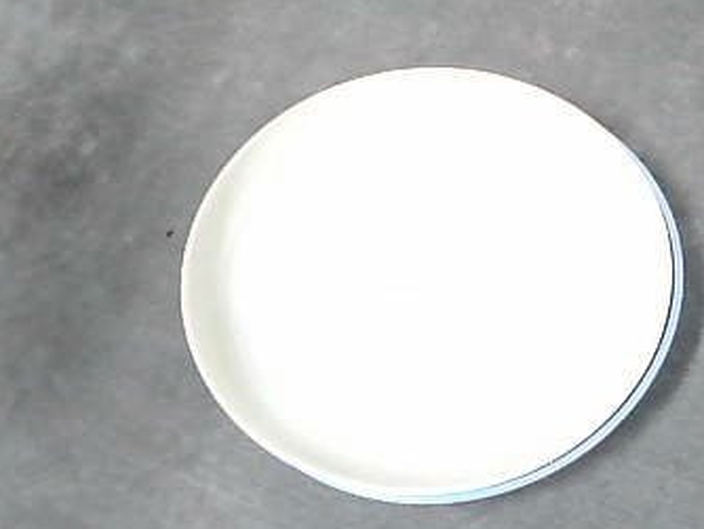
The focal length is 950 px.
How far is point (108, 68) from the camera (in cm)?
52.7
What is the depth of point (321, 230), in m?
0.442
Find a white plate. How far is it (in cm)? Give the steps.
Position in the image: (433, 268)
Edge pixels: (322, 482), (536, 89)
Size in the image = sqrt((536 - 322)**2 + (482 - 89)**2) = 447 px
True size ~ 20.1 cm
Depth = focal length * true size / size in the image = 950 * 20.1 / 447 = 42.7 cm
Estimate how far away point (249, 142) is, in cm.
46.1
